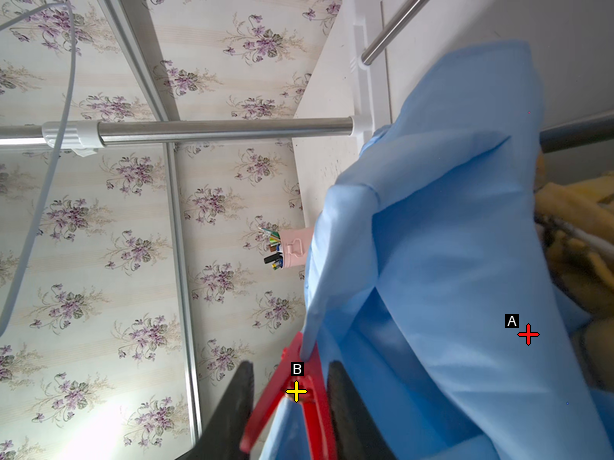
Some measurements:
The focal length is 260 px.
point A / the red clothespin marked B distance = 0.093 m
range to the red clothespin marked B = 0.090 m
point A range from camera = 0.108 m
